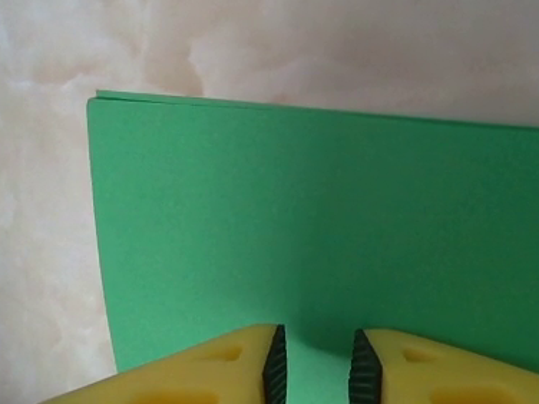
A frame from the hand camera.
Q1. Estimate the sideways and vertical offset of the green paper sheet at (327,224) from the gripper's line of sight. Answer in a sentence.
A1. Move the gripper 0.0 centimeters to the right and 2.0 centimeters up.

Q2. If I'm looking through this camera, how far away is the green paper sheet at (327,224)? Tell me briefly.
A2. About 9.1 centimeters.

